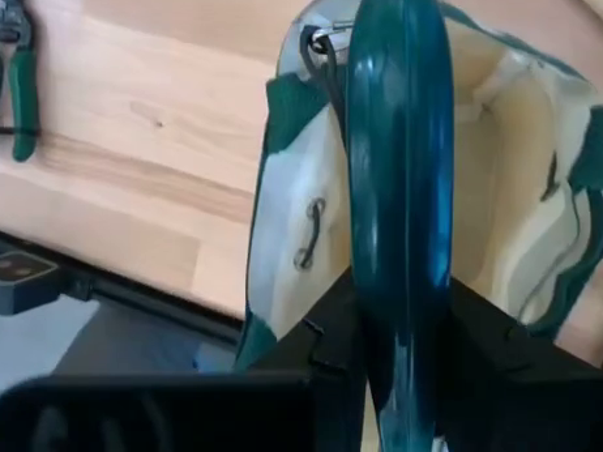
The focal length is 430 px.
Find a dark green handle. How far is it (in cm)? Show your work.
Pixel: (22, 64)
Endpoints: (21, 50), (27, 158)
Apparent size = sqrt((27 - 21)^2 + (158 - 50)^2) = 108 px
Actual size ≈ 8.3 cm
Depth = focal length * actual size / apparent size = 430 * 8.3 / 108 = 33.0 cm
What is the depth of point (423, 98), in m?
0.072
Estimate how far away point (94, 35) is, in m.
0.324
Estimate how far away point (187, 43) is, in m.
0.310
